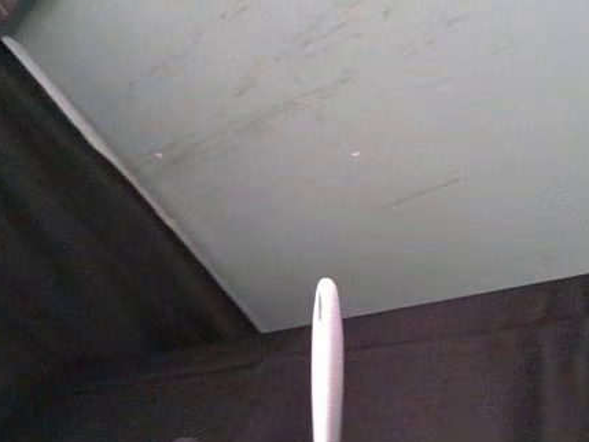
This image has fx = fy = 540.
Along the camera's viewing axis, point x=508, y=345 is 368 mm out.
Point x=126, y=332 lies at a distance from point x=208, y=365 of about 472 mm.
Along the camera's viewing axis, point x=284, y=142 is 802 mm out.
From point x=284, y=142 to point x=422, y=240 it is 251 mm.
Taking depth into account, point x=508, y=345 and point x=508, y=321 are 20 mm apart.
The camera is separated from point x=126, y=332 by 1001 mm.
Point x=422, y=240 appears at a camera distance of 815 mm.
